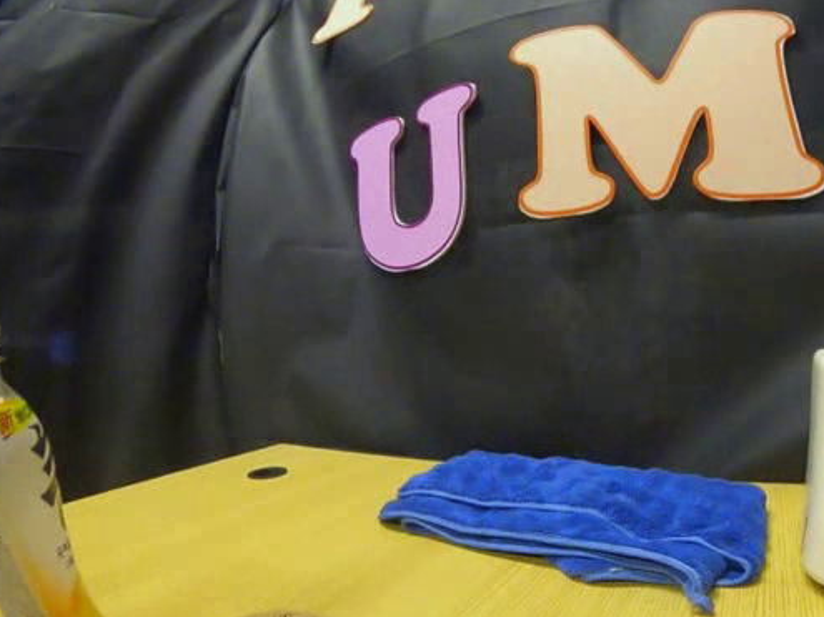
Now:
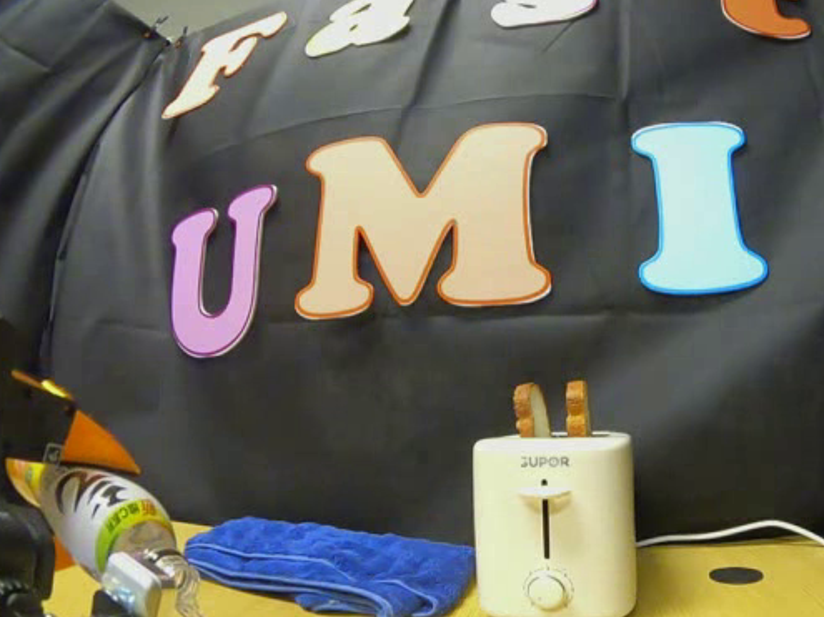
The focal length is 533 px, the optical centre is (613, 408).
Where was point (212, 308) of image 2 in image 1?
[409, 218]
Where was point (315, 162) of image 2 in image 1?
[521, 53]
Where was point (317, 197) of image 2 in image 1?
[530, 88]
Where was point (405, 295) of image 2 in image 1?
[654, 188]
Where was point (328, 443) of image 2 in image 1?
[566, 362]
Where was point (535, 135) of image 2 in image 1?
[779, 22]
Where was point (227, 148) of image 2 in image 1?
[402, 56]
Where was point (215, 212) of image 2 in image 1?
[400, 119]
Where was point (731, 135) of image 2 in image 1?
out of view
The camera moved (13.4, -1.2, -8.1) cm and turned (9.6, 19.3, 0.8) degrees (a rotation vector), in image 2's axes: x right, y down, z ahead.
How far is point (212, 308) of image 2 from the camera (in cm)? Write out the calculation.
Match in image 1: (409, 218)
Lens distortion: too large to triangulate
Estimated depth ≈ 67.7 cm
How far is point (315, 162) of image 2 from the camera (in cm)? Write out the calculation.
Match in image 1: (521, 53)
Lens distortion: too large to triangulate
Estimated depth ≈ 67.8 cm
